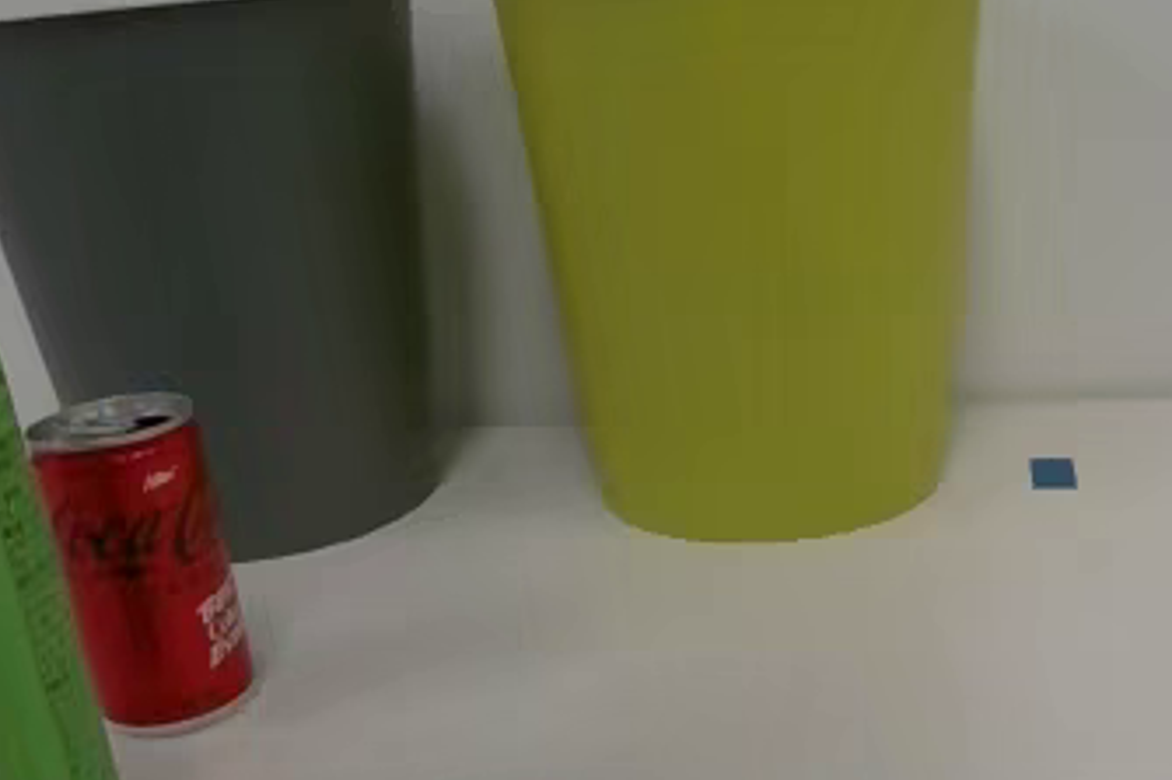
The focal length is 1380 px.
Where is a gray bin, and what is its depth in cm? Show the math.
Pixel: (257, 215)
Opposite edges: (25, 299), (422, 263)
Span in pixels = √((422 - 25)² + (299 - 263)²) = 399 px
Actual span ≈ 16.5 cm
Depth = focal length · actual span / span in pixels = 1380 · 16.5 / 399 = 57.1 cm
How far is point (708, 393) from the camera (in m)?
0.55
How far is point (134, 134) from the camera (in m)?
0.51
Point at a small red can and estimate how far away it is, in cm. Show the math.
Pixel: (134, 519)
Opposite edges: (104, 401), (185, 724)
Span in pixels = √((185 - 104)² + (724 - 401)²) = 333 px
Actual span ≈ 11.1 cm
Depth = focal length · actual span / span in pixels = 1380 · 11.1 / 333 = 46.0 cm
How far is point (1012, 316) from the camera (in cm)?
69.9
